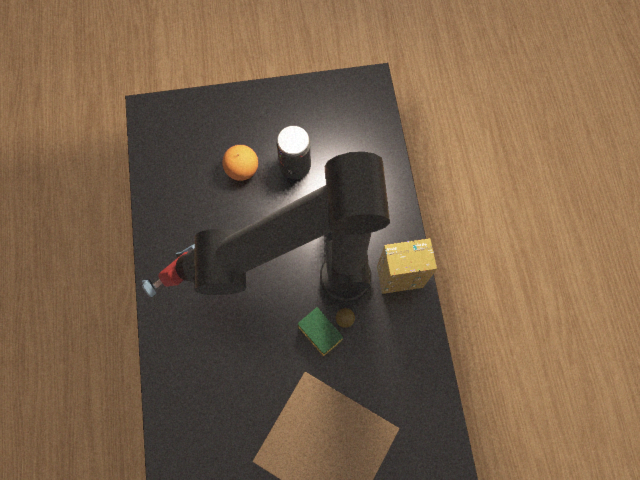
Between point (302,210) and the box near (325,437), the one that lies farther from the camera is the box near (325,437).
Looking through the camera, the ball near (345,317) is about 128 cm away.
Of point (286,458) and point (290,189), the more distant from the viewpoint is point (290,189).
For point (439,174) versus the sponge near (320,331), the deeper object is point (439,174).
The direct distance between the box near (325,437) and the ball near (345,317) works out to 25 cm.
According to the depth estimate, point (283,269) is 135 cm from the camera.
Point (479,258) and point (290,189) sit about 90 cm from each other.
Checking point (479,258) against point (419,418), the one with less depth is point (419,418).
